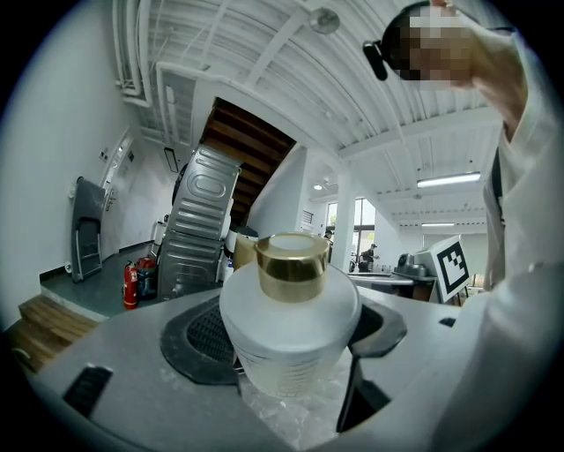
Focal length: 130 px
1. Say the depth of point x=403, y=222. (Unit: meters)
4.58 m
2. please estimate depth for point x=330, y=179
(Unit: meters)
5.85 m
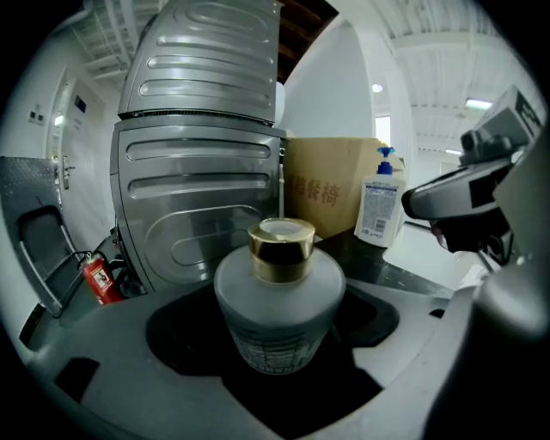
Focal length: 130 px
3. Say the depth of the cardboard box at x=331, y=186. (Unit: meters)
0.48 m
4. please estimate depth for the ribbed metal appliance at x=202, y=171
(Unit: meters)
0.31 m
